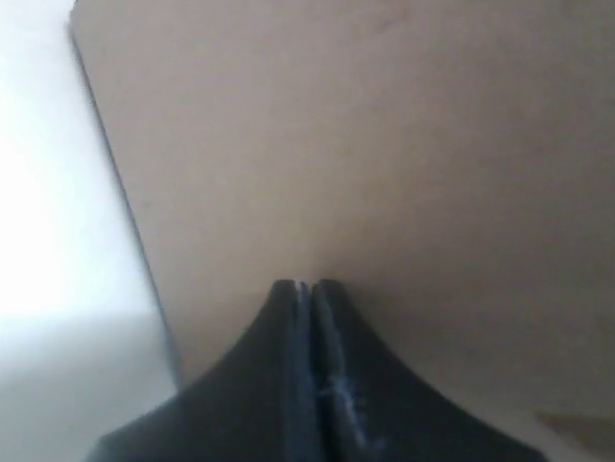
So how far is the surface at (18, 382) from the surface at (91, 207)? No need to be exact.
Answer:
64 mm
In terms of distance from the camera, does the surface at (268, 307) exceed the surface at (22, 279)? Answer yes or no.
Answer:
no
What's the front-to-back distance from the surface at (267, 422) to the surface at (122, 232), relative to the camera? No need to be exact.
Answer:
144 mm
